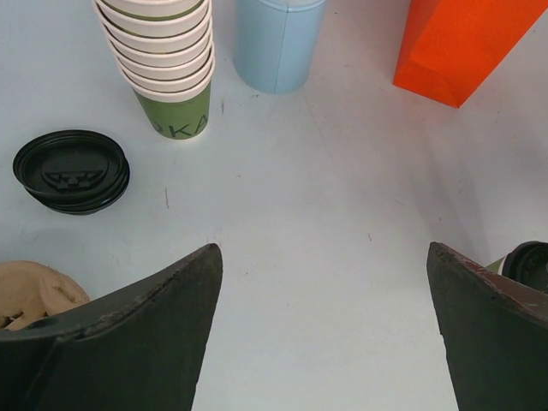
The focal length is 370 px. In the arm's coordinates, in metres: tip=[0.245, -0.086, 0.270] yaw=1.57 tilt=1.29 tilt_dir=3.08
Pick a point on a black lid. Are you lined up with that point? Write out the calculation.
Black lid: at (70, 164)
Spot straight below the gripper: (270, 321)
Offset right in the image ≈ -0.214 m
Offset up in the image ≈ 0.144 m
Image right, in the arm's axes = (cos(yaw), sin(yaw)) = (cos(1.57), sin(1.57)) = (0.001, 1.000)
Image up, in the arm's axes = (-sin(yaw), cos(yaw)) = (-1.000, 0.001)
Move = offset right × image right + offset up × image up = -0.214 × (0.001, 1.000) + 0.144 × (-1.000, 0.001) = (-0.144, -0.214) m
New position = tip + move = (0.245, -0.086) + (-0.144, -0.214) = (0.101, -0.300) m
Distance to move = √((-0.144)² + (-0.214)²) = 0.258 m
Lined up (within 0.02 m)? 0.258 ≥ 0.02, so no
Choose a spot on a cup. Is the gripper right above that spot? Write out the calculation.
Cup: at (161, 29)
Spot straight below the gripper: (270, 321)
Offset right in the image ≈ -0.108 m
Offset up in the image ≈ 0.188 m
Image right, in the arm's axes = (cos(yaw), sin(yaw)) = (cos(1.57), sin(1.57)) = (0.001, 1.000)
Image up, in the arm's axes = (-sin(yaw), cos(yaw)) = (-1.000, 0.001)
Move = offset right × image right + offset up × image up = -0.108 × (0.001, 1.000) + 0.188 × (-1.000, 0.001) = (-0.188, -0.108) m
New position = tip + move = (0.245, -0.086) + (-0.188, -0.108) = (0.057, -0.194) m
Distance to move = √((-0.188)² + (-0.108)²) = 0.217 m
Lined up (within 0.02 m)? 0.217 ≥ 0.02, so no
